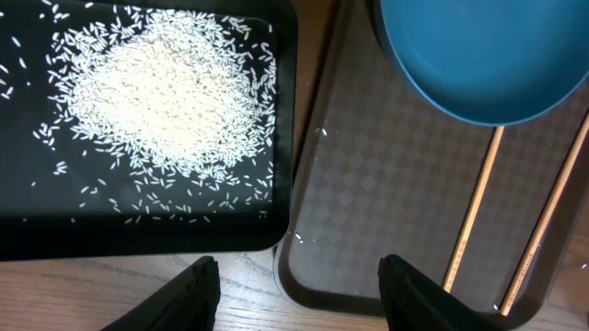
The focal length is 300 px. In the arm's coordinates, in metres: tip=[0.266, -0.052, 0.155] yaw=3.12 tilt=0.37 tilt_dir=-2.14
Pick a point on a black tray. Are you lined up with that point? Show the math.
Black tray: pixel (43, 237)
Spot straight below the gripper: (258, 178)
Error right in the picture ≈ -0.162 m
Error up in the picture ≈ -0.041 m
Picture right, in the arm's axes = (cos(yaw), sin(yaw)) = (cos(3.12), sin(3.12)) = (-1.000, 0.022)
Picture up, in the arm's axes = (-sin(yaw), cos(yaw)) = (-0.022, -1.000)
Move = error right * picture right + error up * picture up = -0.162 * (-1.000, 0.022) + (-0.041) * (-0.022, -1.000) = (0.163, 0.037) m
Goal = tip + move = (0.266, -0.052) + (0.163, 0.037) = (0.429, -0.015) m
Distance to move = sqrt(0.163^2 + 0.037^2) = 0.167 m
Lined up (within 0.02 m)? 0.167 >= 0.02, so no
